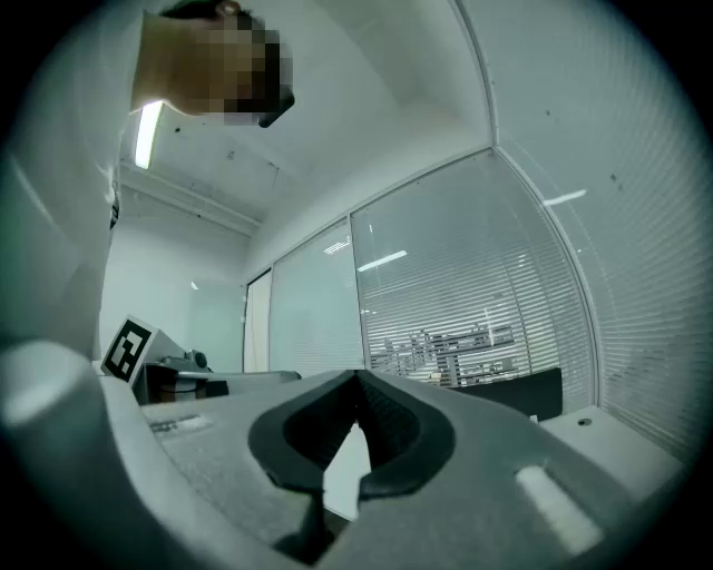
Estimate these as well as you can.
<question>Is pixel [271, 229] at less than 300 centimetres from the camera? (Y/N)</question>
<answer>Y</answer>
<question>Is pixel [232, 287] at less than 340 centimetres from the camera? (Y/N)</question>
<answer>Y</answer>
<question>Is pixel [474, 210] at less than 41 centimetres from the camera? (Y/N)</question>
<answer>N</answer>
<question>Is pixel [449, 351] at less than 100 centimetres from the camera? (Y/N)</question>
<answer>Y</answer>
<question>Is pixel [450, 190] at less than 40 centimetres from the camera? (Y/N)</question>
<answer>N</answer>
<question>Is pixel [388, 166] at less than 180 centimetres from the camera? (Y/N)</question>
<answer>Y</answer>
